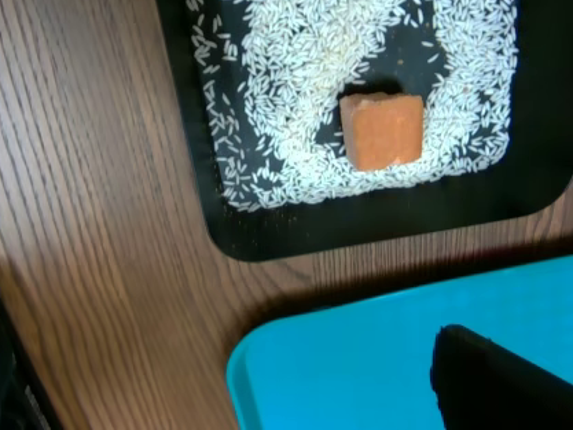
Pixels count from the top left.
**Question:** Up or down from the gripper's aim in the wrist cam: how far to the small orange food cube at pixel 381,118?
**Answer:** 0.4 cm up

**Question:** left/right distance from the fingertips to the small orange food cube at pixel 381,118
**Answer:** 7.9 cm to the right

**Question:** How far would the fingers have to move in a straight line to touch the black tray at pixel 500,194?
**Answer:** roughly 23.7 cm

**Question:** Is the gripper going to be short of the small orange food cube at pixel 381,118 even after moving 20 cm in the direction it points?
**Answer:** no

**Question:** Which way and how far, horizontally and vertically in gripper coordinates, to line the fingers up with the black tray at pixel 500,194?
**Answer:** 16.5 cm to the right, 4.9 cm down

